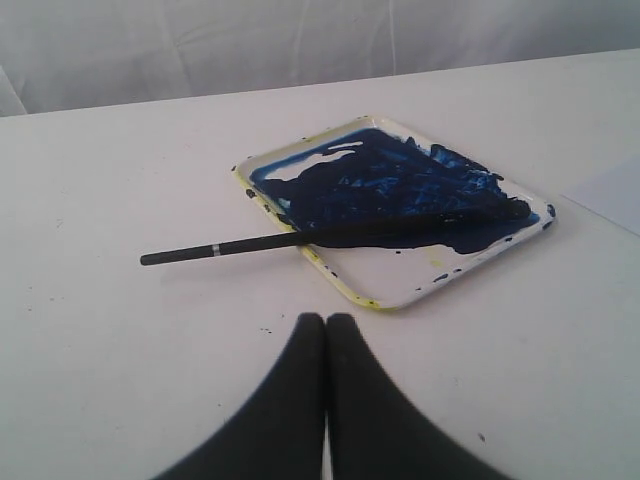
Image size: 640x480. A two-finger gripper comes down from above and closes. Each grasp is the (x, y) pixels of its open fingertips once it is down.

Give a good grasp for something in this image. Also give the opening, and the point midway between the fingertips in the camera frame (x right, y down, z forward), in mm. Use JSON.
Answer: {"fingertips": [[422, 168], [468, 151]], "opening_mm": 57, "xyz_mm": [125, -57, 488]}

